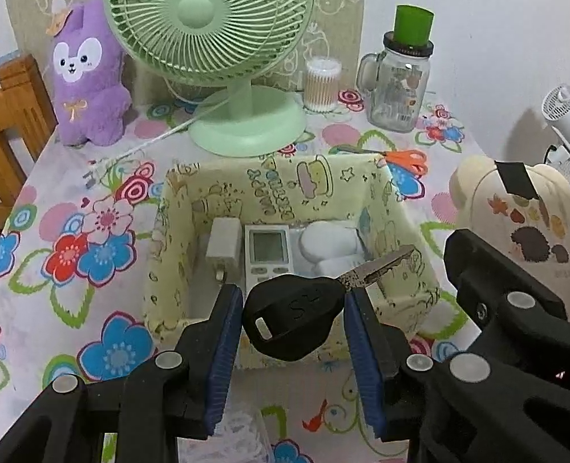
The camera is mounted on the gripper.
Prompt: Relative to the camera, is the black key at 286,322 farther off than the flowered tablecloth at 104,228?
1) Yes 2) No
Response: 2

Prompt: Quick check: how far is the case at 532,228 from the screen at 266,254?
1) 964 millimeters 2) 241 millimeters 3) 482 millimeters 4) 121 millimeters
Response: 2

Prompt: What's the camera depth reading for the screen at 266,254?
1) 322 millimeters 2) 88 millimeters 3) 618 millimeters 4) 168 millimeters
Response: 1

